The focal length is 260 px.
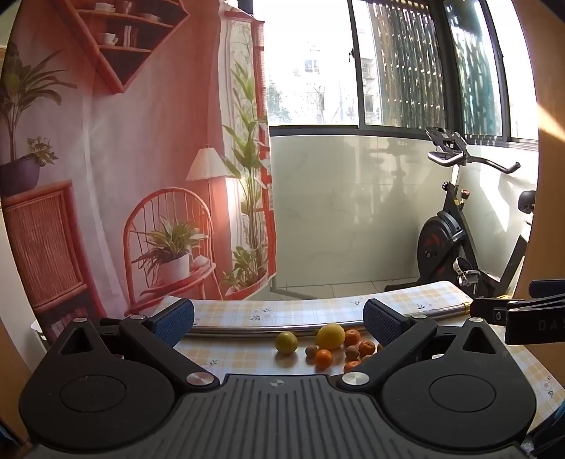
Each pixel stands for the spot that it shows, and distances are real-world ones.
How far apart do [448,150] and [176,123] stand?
1271 mm

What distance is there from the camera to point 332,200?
1603 mm

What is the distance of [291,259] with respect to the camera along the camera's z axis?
169.7 centimetres

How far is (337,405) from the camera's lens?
51 mm

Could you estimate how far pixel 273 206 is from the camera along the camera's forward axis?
1598 millimetres

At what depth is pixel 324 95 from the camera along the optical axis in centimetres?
151.8

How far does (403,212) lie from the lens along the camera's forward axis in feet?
5.355

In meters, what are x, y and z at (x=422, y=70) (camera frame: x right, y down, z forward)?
(1.100, -1.275, 1.471)

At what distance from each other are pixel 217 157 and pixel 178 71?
39.5 cm

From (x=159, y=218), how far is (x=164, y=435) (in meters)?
0.871

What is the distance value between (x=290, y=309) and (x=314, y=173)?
106.0 cm

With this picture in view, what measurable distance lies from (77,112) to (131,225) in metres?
0.386

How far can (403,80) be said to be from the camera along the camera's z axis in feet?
4.990

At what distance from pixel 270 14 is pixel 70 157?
162.1 cm

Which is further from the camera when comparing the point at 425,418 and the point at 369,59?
the point at 369,59

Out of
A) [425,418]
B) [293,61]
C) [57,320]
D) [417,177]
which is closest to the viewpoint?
[425,418]

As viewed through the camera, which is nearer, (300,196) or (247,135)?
(247,135)

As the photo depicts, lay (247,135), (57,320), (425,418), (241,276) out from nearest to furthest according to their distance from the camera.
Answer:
(425,418) < (57,320) < (247,135) < (241,276)

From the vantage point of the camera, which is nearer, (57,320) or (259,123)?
(57,320)

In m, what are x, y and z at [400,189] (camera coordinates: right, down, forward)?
(0.808, -0.325, 1.588)

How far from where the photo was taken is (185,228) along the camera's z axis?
92.7cm

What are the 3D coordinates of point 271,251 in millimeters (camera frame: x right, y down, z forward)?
(-33, 67, 1486)

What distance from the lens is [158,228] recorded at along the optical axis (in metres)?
0.818
